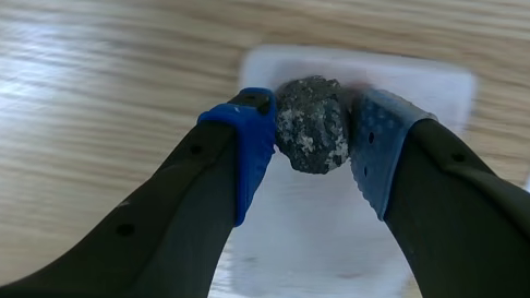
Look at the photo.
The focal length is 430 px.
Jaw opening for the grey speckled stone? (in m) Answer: 0.022
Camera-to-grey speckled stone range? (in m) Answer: 0.128
